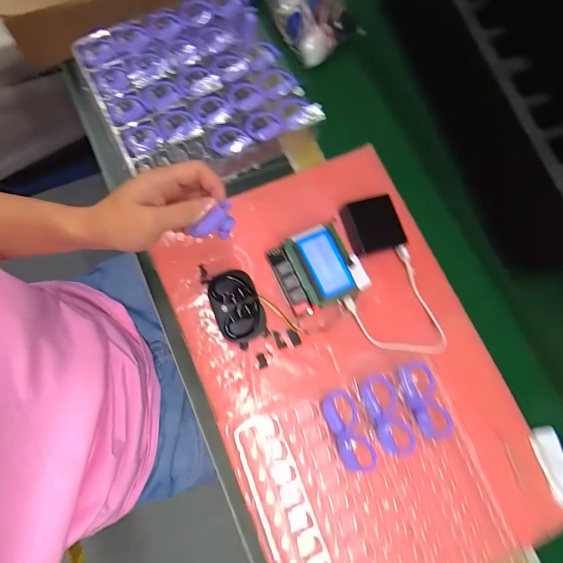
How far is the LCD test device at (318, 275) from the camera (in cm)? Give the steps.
Edges: (284, 296), (358, 259)
Real size ≈ 10.3 cm
Apparent size = sqrt((358 - 284)^2 + (296 - 259)^2) = 83 px
Focal length ≈ 350 px
Depth = focal length * real size / apparent size = 350 * 10.3 / 83 = 43.4 cm
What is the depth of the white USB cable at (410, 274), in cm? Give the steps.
Edges: (396, 248), (441, 352)
Real size ≈ 14.3 cm
Apparent size = sqrt((441 - 396)^2 + (352 - 248)^2) = 113 px
Depth = focal length * real size / apparent size = 350 * 14.3 / 113 = 44.3 cm
